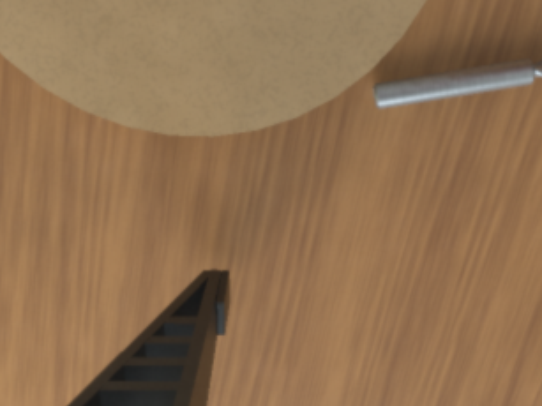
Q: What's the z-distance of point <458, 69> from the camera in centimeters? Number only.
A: 14.6
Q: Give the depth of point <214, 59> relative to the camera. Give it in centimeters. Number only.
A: 14.3
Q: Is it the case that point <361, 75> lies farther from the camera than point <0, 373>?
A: No
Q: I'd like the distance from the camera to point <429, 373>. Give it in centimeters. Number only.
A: 17.2
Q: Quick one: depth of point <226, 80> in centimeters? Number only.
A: 14.4
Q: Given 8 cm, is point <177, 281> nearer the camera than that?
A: No
